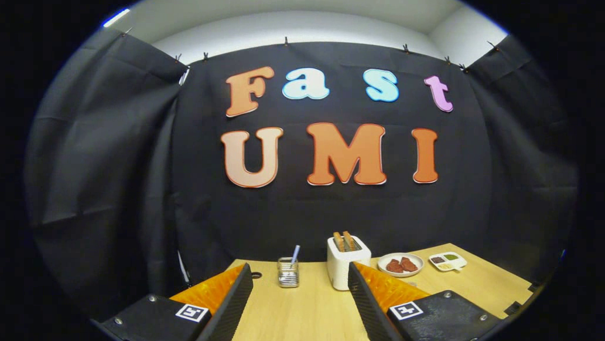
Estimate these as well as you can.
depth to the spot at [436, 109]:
33.7 inches.
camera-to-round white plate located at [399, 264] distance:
24.4 inches.
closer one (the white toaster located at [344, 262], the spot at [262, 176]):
The white toaster located at [344, 262].
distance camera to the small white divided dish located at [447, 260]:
22.0 inches.
